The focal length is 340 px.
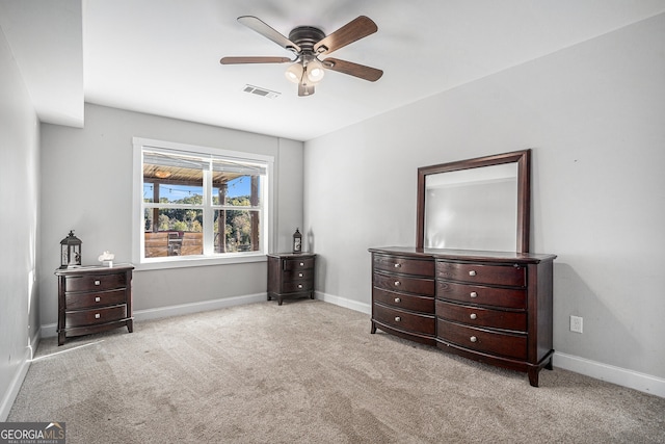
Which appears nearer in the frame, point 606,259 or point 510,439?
point 510,439

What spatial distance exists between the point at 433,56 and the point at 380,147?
1559mm

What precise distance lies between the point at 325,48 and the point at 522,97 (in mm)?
1839

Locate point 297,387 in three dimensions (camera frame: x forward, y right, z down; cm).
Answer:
(243, -25, 119)

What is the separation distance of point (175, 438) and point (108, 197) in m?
3.14

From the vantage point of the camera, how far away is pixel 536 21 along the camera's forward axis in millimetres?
2357

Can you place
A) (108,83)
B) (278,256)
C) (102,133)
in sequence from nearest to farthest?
1. (108,83)
2. (102,133)
3. (278,256)

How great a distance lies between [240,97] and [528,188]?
9.89ft

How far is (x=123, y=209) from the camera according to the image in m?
4.07

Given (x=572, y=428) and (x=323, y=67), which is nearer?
(x=572, y=428)

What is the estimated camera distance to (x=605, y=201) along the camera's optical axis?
254 centimetres

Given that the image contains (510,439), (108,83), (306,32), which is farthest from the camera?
(108,83)

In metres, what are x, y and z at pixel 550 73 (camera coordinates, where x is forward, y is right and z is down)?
(2.81, 1.81, -1.24)

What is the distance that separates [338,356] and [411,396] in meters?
0.86

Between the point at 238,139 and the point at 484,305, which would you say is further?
the point at 238,139

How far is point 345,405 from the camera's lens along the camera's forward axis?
2191mm

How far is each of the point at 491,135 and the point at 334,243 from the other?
8.61 ft

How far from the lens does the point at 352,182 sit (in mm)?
4738

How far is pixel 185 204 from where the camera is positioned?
4.62m

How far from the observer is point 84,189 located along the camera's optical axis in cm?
383

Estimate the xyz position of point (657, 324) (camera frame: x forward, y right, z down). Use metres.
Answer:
(2.31, 2.22, 0.70)

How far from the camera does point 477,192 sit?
3266 millimetres

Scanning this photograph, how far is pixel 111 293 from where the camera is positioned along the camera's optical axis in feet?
11.7
